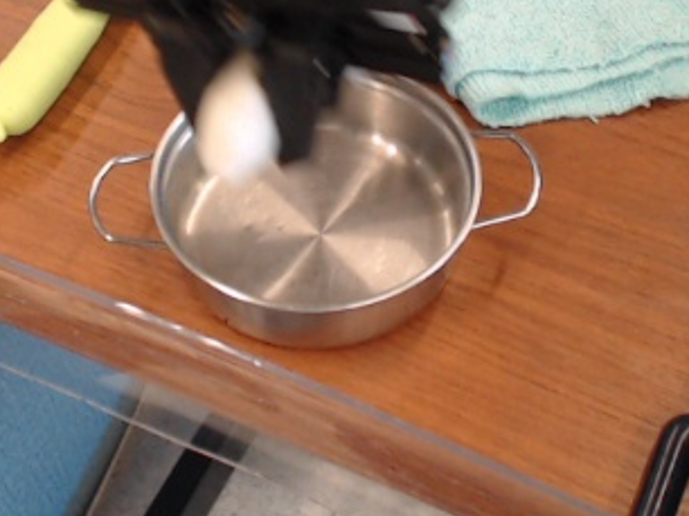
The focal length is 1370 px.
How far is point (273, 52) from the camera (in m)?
0.33
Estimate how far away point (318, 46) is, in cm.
32.7
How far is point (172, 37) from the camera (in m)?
0.34
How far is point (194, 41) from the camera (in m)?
0.33
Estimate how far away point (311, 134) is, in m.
0.35
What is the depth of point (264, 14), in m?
0.34
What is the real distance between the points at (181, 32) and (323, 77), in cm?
3.6
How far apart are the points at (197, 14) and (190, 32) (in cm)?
0.6
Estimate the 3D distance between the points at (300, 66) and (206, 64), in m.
0.03
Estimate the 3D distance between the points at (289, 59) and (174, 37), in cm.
3.0
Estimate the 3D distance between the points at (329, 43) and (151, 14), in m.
0.04
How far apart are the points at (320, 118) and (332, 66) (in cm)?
1.5
